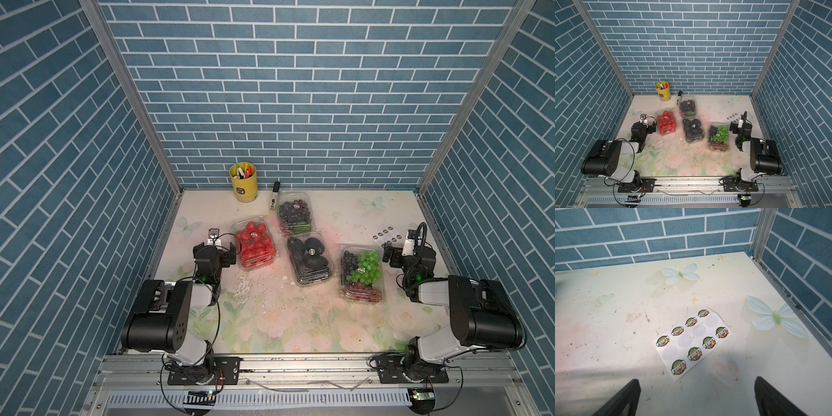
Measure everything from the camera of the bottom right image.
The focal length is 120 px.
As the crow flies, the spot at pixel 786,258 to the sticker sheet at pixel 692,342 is three hundred twenty-eight millimetres.
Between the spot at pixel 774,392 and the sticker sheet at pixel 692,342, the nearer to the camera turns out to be the spot at pixel 774,392.
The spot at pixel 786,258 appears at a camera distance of three hundred twelve millimetres.
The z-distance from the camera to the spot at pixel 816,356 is one hundred seventy-three millimetres.
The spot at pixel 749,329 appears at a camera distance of two hundred five millimetres.
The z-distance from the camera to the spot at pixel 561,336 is two hundred fourteen millimetres.
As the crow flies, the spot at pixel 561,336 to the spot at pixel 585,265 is three hundred two millimetres.
